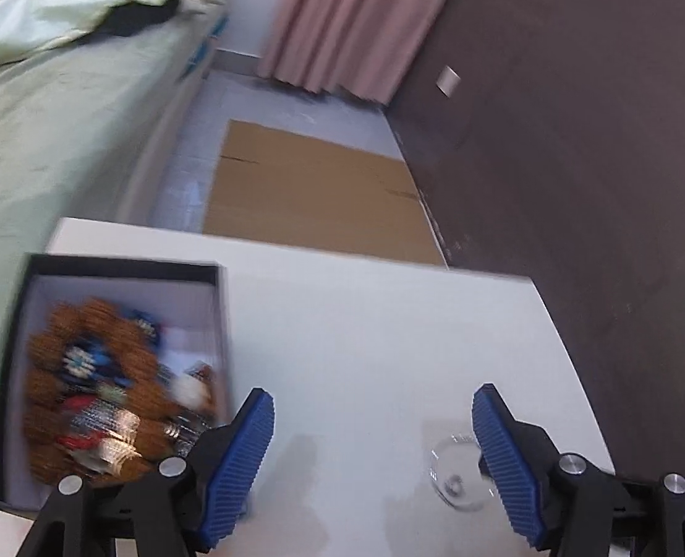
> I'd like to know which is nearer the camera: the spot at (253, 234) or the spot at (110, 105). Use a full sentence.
The spot at (253, 234) and the spot at (110, 105) differ in depth, and the closer of them is the spot at (110, 105).
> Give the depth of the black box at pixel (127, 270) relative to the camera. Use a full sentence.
From where the picture was taken, the black box at pixel (127, 270) is about 167mm away.
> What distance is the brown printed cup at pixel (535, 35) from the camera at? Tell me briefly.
I don't see a brown printed cup.
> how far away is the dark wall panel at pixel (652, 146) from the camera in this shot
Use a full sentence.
In this image, the depth of the dark wall panel at pixel (652, 146) is roughly 511mm.
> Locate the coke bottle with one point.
No coke bottle in view, so I can't say.
